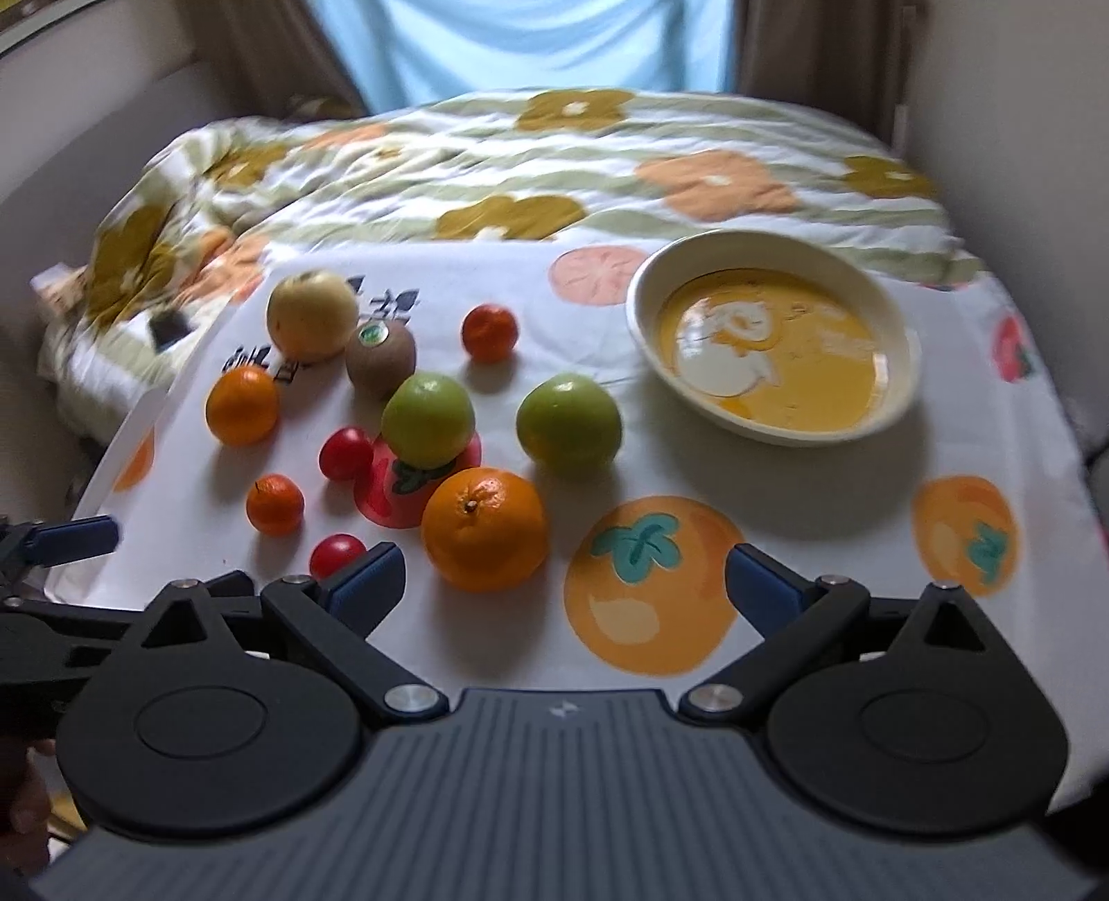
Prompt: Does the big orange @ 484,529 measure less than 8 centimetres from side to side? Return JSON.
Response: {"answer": true}

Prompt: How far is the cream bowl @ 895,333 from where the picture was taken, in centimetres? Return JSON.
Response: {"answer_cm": 30.1}

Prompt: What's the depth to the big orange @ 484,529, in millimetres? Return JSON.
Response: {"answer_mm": 222}

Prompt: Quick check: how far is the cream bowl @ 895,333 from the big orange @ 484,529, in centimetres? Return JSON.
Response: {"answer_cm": 29.7}

